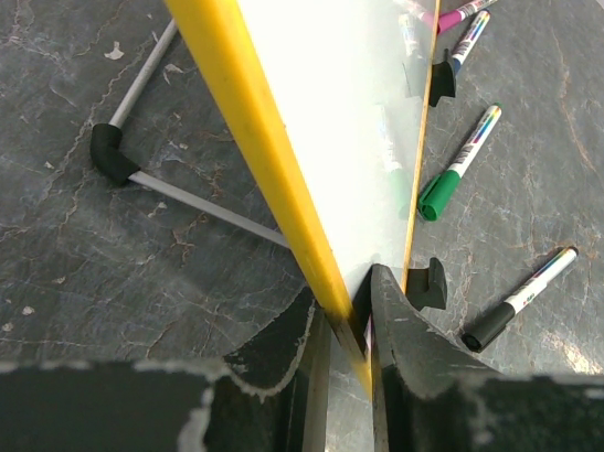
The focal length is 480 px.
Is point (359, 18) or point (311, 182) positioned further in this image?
point (359, 18)

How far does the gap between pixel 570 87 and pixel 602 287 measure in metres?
0.218

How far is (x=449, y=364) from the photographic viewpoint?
0.242 feet

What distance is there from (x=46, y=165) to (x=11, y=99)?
0.030 metres

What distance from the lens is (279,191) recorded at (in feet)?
0.243

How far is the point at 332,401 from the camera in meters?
0.205

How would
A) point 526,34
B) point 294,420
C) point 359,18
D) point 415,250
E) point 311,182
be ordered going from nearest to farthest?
1. point 294,420
2. point 311,182
3. point 359,18
4. point 415,250
5. point 526,34

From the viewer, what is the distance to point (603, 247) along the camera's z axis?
1.184 feet

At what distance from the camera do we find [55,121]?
0.198 metres

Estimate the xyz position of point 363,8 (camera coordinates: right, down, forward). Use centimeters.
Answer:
(1.5, -5.3, 11.5)

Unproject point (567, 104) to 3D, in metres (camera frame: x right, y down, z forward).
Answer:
(0.254, -0.117, 0.429)

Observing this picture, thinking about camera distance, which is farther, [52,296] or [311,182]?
[52,296]

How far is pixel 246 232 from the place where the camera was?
21.8 centimetres

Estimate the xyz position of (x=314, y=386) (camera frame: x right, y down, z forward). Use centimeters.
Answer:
(0.2, 2.6, 7.9)

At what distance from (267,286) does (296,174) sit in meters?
0.144

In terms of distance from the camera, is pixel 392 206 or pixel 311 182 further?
pixel 392 206

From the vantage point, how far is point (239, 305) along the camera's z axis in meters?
0.203

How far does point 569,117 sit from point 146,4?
371mm

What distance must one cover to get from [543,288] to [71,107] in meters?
0.277

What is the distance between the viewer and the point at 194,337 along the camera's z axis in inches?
7.49

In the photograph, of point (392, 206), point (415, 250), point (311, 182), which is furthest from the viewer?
point (415, 250)

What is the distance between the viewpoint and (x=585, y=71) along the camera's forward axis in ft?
1.580
